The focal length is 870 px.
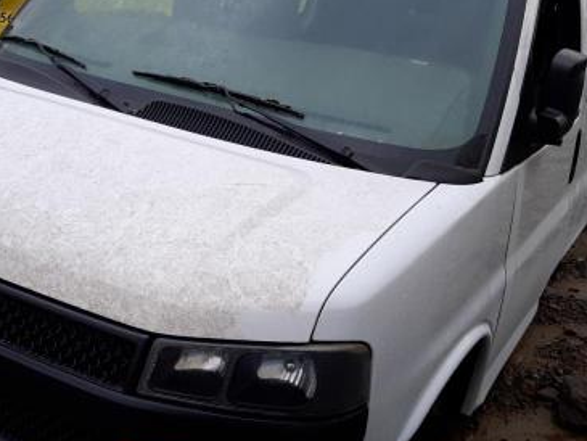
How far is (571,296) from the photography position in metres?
5.44

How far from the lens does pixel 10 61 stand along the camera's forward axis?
309 cm

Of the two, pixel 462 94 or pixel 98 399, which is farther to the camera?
pixel 462 94

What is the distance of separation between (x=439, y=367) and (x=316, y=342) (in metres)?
0.66

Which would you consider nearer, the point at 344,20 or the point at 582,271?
the point at 344,20

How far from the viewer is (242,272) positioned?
6.50 feet

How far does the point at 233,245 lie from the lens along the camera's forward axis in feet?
6.73

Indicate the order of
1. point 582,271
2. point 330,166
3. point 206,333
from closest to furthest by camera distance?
point 206,333
point 330,166
point 582,271

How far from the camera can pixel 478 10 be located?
288 centimetres

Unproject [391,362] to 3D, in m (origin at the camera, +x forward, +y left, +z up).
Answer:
(2.13, -0.24, -0.34)

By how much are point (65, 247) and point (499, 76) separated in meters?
1.47

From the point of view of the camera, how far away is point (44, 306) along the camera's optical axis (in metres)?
2.00

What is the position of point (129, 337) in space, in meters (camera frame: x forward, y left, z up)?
(1.93, 0.37, -0.26)

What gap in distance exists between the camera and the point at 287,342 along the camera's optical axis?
6.32 ft

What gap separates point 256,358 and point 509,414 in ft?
7.91

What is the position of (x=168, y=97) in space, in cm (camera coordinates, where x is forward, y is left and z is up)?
(277, 40, 39)

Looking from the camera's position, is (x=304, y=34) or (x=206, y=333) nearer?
(x=206, y=333)

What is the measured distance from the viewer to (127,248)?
202cm

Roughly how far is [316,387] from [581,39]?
234 centimetres

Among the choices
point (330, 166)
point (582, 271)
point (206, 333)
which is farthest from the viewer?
point (582, 271)

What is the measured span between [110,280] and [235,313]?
30cm

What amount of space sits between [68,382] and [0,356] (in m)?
0.20

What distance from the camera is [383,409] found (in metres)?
2.14
